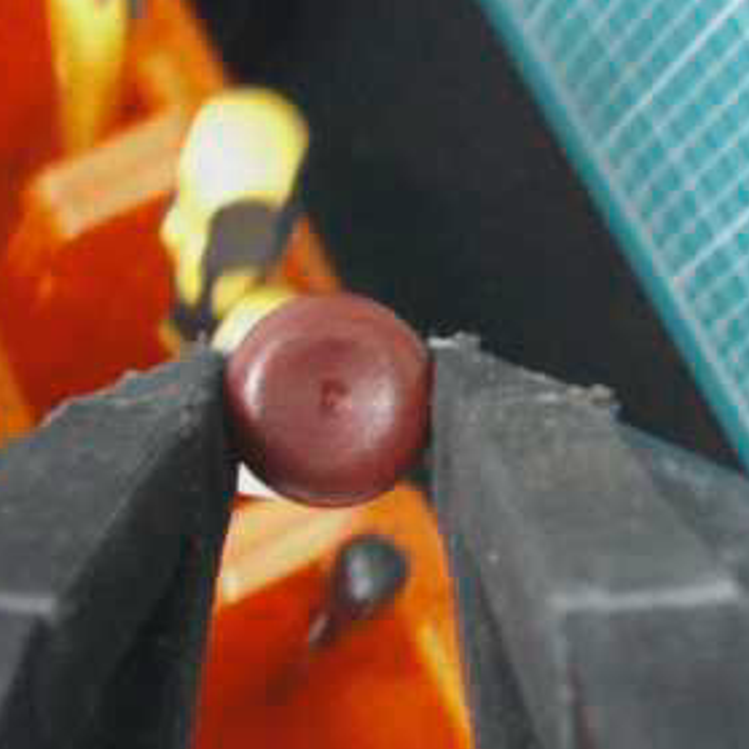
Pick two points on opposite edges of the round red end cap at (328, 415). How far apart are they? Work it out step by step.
Real span ≈ 1.9 cm
Opposite edges: (328, 296), (328, 506)
Span in pixels = 506 − 296 = 210 px
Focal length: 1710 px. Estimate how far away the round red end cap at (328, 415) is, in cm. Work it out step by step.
Distance from the camera = focal length × real span / span in pixels = 1710 × 1.9 / 210 = 15.5 cm
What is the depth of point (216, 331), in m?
0.422
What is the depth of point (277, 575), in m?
0.416
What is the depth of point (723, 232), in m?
0.520
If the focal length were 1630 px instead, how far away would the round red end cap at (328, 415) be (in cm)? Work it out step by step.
Distance from the camera = focal length × real span / span in pixels = 1630 × 1.9 / 210 = 14.7 cm
